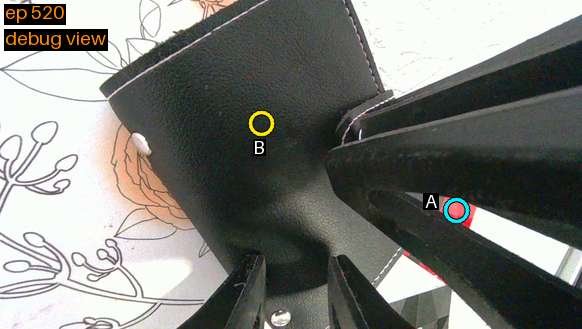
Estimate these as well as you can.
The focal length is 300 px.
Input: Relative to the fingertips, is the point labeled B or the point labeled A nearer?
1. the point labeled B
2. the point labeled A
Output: 1
